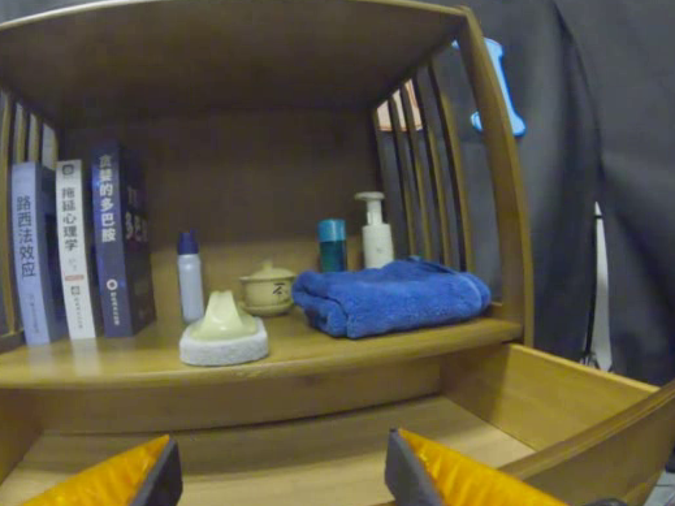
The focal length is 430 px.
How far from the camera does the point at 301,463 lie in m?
0.343

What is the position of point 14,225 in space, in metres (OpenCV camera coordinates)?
(-0.380, -0.046, 0.401)

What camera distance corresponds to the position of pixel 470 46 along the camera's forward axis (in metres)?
0.410

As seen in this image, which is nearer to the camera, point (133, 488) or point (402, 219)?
point (133, 488)

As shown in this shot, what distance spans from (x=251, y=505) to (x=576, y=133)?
1.199m

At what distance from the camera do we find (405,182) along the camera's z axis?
2.069 feet

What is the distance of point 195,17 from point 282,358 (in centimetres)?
39.9

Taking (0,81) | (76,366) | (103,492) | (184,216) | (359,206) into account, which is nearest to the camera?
(103,492)

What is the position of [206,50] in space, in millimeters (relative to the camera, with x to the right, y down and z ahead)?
(-147, -284, 442)

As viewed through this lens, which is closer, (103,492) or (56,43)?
(103,492)

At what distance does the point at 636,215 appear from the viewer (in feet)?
3.228

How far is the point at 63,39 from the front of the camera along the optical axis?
331mm

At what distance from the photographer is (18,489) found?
0.239 m

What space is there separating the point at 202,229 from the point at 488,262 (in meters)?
0.580

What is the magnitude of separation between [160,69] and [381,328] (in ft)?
1.457

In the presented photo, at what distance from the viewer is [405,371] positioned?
0.484 m

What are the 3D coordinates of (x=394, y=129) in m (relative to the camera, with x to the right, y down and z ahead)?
(0.094, -0.223, 0.643)

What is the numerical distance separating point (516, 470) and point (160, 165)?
2.157 feet

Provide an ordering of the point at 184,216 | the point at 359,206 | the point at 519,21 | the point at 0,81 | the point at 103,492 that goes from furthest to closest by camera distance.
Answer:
1. the point at 519,21
2. the point at 359,206
3. the point at 184,216
4. the point at 0,81
5. the point at 103,492

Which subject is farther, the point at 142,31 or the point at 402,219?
the point at 402,219

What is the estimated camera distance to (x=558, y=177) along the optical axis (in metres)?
0.930

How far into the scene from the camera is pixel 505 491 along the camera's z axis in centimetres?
9.6

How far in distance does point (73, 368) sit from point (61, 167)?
0.306 m
